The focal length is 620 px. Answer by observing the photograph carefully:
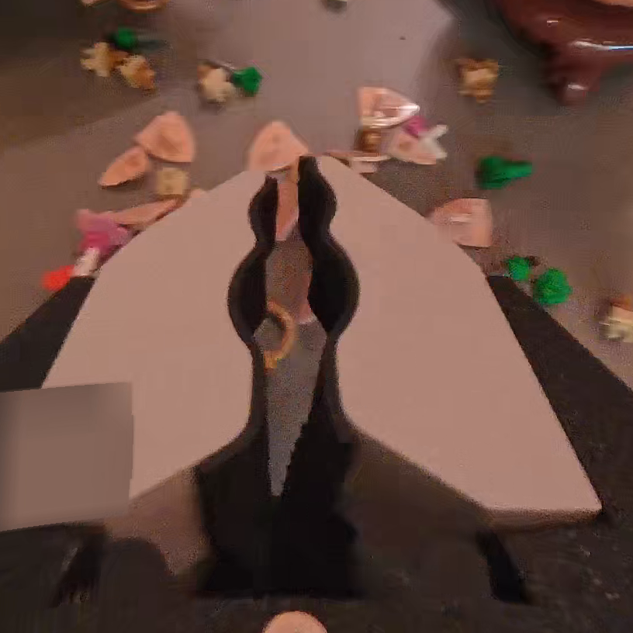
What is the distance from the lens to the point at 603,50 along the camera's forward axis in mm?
187

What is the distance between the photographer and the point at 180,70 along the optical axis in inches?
7.94

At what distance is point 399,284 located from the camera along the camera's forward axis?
0.093m

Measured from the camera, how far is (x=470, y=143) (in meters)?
0.200

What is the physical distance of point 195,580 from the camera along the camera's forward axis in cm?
16.2

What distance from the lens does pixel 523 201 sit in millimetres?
196

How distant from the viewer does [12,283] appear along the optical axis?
0.179 m

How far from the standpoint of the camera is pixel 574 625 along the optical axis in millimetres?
60
